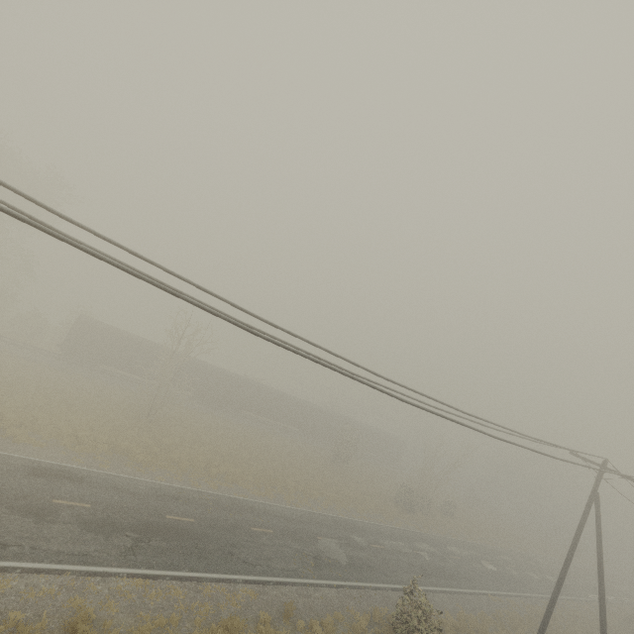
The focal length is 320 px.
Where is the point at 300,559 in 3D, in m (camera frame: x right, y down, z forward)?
(-0.93, 13.84, 18.11)

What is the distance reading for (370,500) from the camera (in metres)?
33.3

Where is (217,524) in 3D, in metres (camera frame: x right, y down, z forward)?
(-5.58, 11.63, 17.77)

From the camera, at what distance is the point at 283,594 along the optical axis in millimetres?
15188

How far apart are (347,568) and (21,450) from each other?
19691 millimetres

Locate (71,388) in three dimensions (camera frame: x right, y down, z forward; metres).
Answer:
(-21.03, 6.16, 27.19)

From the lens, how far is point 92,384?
99.8ft

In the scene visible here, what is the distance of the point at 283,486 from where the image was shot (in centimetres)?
2812

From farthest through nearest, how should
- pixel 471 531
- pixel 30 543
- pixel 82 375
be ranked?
1. pixel 471 531
2. pixel 82 375
3. pixel 30 543

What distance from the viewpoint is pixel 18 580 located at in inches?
414

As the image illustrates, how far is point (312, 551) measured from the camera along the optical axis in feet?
63.7

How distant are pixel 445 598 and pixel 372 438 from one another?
1298 inches

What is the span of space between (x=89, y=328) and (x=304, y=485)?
27.1 m

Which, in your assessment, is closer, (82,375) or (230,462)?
(230,462)

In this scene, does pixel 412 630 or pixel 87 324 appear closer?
pixel 412 630

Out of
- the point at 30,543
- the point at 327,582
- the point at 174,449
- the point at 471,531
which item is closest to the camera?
the point at 30,543

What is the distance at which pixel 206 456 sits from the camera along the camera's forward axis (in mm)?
26719

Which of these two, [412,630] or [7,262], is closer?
[412,630]

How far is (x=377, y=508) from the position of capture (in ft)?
108
